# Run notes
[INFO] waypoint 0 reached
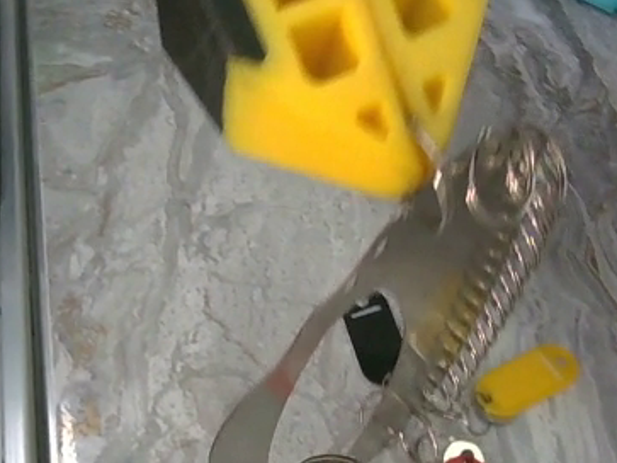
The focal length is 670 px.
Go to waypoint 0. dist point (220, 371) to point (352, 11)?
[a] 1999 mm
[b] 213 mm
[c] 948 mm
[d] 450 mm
b

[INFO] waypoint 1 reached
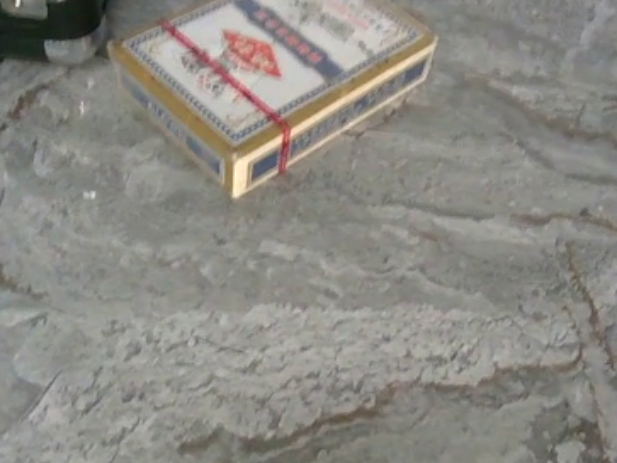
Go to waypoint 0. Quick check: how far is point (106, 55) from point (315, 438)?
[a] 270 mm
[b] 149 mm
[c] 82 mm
a

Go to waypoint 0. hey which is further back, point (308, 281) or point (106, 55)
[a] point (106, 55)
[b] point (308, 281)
a

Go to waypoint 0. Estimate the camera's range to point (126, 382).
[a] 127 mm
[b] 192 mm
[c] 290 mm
c

